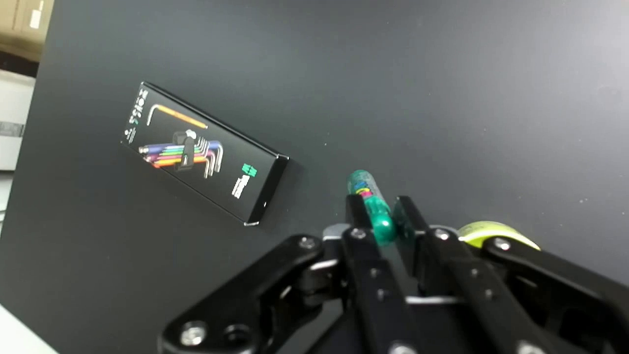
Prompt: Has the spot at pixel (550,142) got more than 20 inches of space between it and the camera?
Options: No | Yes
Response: No

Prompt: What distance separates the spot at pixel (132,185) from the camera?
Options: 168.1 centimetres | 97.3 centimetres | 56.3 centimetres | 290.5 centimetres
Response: 56.3 centimetres

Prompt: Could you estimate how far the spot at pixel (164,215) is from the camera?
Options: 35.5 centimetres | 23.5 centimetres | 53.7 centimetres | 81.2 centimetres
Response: 53.7 centimetres

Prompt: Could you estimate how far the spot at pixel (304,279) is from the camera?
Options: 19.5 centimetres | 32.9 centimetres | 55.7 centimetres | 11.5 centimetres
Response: 11.5 centimetres

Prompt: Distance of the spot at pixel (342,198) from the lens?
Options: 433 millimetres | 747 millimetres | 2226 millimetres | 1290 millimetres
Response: 433 millimetres

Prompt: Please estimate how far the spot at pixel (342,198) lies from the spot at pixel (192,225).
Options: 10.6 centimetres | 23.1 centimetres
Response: 23.1 centimetres

